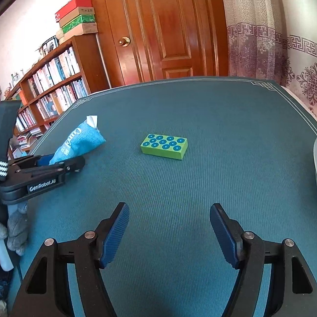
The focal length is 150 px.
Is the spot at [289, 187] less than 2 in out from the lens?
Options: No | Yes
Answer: No
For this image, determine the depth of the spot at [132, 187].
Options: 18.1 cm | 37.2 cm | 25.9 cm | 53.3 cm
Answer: 18.1 cm
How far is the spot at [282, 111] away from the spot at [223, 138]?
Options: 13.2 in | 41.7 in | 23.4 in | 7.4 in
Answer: 7.4 in
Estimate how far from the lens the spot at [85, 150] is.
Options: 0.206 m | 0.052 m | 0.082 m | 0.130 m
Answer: 0.206 m
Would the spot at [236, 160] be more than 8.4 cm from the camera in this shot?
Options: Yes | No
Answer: Yes
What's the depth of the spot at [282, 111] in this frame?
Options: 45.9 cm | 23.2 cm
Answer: 23.2 cm
